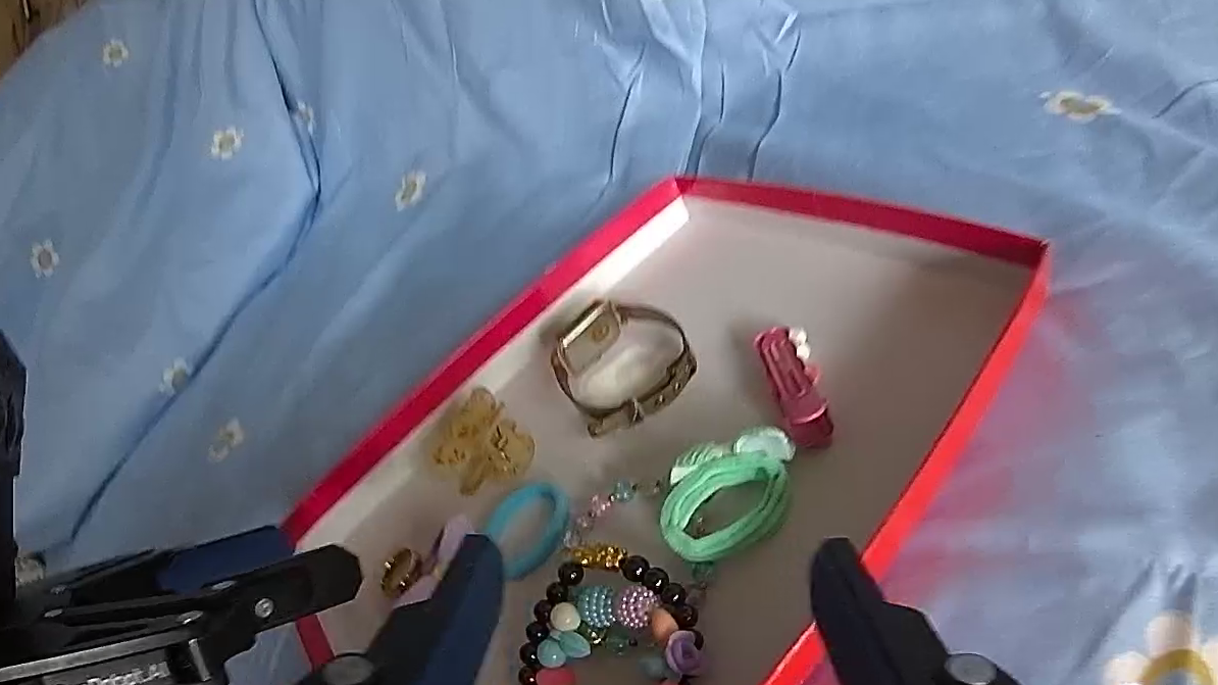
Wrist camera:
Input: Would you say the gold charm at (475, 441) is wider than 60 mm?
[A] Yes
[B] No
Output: B
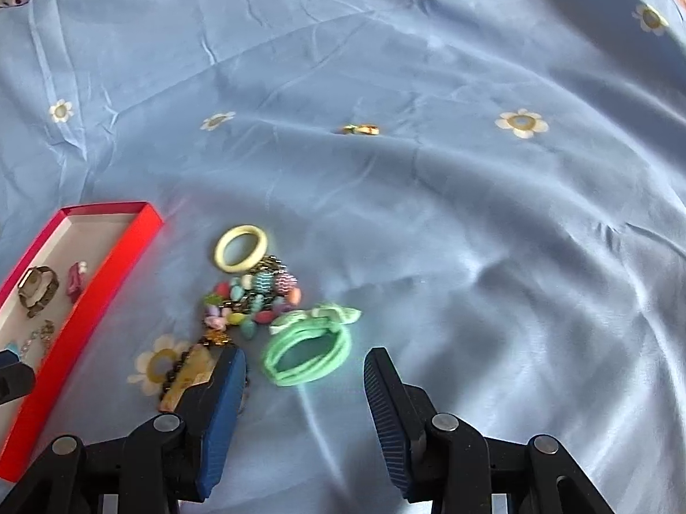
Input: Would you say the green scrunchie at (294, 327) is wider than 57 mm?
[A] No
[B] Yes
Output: A
